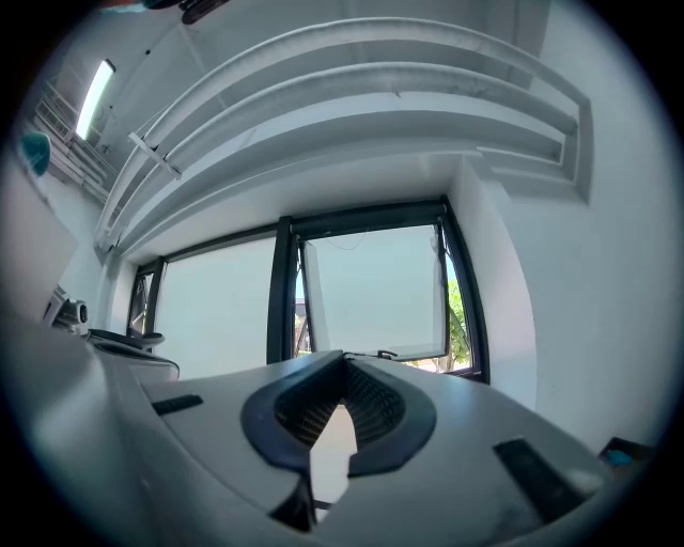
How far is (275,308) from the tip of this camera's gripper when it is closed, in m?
0.716

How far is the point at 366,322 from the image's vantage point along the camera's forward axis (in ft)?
2.995

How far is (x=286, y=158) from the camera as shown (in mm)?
706

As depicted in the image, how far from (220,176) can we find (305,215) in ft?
1.969

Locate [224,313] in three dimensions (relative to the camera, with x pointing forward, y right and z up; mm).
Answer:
(977, -835, -311)

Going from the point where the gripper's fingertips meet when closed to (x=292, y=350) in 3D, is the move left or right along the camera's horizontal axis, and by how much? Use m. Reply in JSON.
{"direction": "left", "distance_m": 0.230}

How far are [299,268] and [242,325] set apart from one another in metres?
0.547

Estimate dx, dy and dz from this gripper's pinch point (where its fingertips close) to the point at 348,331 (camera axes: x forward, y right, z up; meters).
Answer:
(0.821, 0.043, -0.317)

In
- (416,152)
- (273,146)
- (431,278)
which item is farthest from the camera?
(431,278)

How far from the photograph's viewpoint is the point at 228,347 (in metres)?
0.925

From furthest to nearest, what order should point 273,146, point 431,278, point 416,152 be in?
point 431,278
point 273,146
point 416,152

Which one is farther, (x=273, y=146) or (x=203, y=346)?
(x=203, y=346)

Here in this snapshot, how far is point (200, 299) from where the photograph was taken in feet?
3.460

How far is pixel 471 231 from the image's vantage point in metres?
0.597

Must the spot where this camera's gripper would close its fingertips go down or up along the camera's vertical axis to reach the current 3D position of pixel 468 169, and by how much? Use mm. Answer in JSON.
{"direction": "up", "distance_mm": 479}

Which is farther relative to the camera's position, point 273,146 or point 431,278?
point 431,278

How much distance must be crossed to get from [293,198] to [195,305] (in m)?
1.218

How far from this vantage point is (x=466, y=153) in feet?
1.702

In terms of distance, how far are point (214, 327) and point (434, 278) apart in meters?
1.532

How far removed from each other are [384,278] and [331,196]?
1.748ft

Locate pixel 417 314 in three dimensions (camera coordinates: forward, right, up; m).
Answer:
(0.862, 0.427, -0.258)

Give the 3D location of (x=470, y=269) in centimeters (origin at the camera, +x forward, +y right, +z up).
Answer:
(62.3, 58.1, 0.0)

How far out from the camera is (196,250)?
111.0 cm

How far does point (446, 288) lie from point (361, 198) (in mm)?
682

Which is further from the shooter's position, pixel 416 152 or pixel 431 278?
pixel 431 278

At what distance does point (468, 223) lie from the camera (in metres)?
0.612

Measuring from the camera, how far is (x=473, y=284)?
1.972ft
